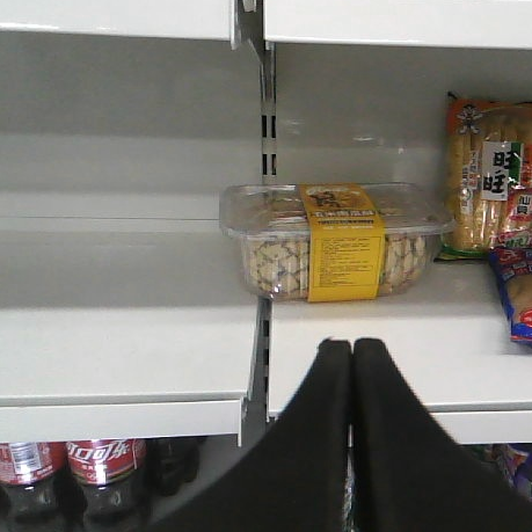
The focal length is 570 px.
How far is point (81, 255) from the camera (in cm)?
67.4
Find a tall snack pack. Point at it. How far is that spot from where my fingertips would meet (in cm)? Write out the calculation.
Where the fingertips would meet: at (352, 382), depth ≈ 12.0 cm
Tall snack pack: at (492, 135), depth ≈ 68.3 cm
Ahead = object depth - fingertip depth = 68.3 - 12.0 = 56.3 cm
Right of the fingertips ≈ 16.7 cm
Down from the fingertips ≈ -15.5 cm
Total distance = √(ahead² + right² + down²) = √(56.3² + 16.7² + (-15.5)²) = 60.7 cm
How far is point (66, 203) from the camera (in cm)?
72.9
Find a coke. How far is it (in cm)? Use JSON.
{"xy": [108, 467], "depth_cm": 61.5}
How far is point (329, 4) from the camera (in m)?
0.320
